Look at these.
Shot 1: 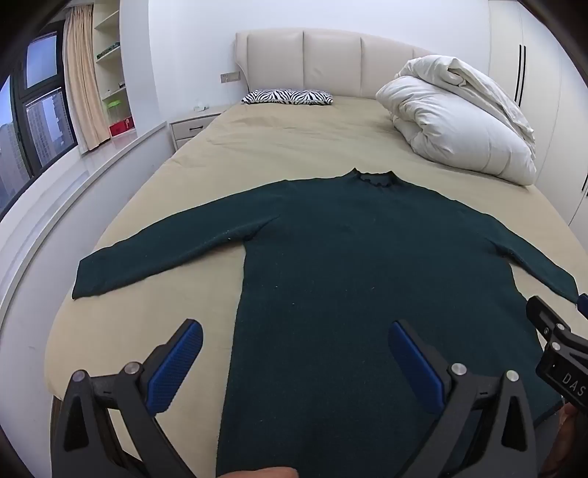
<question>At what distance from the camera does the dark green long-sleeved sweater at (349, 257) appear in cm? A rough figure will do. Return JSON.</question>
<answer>{"value_cm": 30}</answer>
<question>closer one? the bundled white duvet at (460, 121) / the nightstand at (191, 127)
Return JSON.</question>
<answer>{"value": "bundled white duvet"}</answer>
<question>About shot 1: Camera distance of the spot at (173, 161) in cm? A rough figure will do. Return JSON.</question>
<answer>{"value_cm": 58}</answer>
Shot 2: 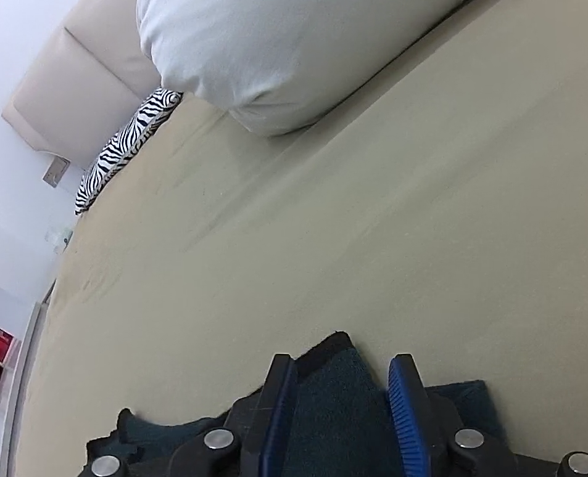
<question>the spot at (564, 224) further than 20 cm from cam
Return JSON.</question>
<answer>{"value": false}</answer>
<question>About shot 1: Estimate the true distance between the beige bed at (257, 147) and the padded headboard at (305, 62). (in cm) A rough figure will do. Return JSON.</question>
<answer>{"value_cm": 125}</answer>
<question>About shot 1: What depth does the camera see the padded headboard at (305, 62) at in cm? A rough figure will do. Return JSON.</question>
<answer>{"value_cm": 120}</answer>
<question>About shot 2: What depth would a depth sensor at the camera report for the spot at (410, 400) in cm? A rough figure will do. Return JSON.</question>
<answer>{"value_cm": 9}</answer>
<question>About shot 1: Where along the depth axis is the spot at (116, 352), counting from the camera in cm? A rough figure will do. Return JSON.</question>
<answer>{"value_cm": 20}</answer>
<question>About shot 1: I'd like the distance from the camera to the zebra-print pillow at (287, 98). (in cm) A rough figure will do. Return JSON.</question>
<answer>{"value_cm": 117}</answer>
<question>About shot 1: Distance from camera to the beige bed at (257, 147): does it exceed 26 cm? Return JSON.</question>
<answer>{"value": true}</answer>
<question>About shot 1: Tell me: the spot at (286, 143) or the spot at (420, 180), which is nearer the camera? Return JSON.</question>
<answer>{"value": "spot at (420, 180)"}</answer>
